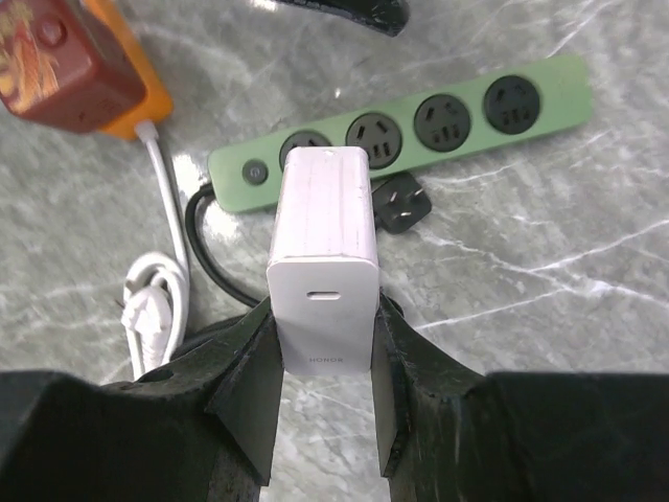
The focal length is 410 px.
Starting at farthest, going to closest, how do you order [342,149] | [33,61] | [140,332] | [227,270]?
[227,270]
[140,332]
[33,61]
[342,149]

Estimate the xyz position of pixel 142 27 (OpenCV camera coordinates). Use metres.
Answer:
(-0.144, -0.160, 0.294)

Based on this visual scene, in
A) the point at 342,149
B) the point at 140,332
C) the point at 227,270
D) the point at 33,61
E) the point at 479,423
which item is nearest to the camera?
the point at 479,423

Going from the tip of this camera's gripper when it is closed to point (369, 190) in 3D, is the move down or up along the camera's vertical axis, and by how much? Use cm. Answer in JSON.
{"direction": "up", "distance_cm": 3.6}

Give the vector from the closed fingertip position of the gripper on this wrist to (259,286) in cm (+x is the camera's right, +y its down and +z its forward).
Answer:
(-5.7, 0.9, 15.9)

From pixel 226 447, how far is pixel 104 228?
11.36 inches

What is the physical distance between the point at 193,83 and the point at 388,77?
0.140m

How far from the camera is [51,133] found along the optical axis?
0.305 meters

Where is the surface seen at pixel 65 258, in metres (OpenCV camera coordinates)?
(-0.214, 0.008, 0.315)

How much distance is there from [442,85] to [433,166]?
0.187 ft

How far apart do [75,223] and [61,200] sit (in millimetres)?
20

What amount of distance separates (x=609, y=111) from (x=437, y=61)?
125 millimetres

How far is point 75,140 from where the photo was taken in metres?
0.305

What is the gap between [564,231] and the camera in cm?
29.3

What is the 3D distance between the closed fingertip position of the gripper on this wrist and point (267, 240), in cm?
16.5

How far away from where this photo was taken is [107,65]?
0.715 feet

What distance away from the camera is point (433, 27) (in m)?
0.284

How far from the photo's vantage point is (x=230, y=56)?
293 mm

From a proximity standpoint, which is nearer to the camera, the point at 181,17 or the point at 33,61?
the point at 33,61

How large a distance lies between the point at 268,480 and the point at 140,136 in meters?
0.255

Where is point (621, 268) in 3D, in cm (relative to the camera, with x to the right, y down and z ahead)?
(20.1, 1.4, 29.4)

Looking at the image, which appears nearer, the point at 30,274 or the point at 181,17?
the point at 181,17

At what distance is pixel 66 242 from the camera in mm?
313

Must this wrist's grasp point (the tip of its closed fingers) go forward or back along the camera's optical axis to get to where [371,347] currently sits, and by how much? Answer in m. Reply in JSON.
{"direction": "back", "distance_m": 0.023}

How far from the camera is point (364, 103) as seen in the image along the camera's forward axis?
0.956 feet

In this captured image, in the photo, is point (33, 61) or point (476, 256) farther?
point (476, 256)

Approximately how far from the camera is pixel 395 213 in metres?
0.276
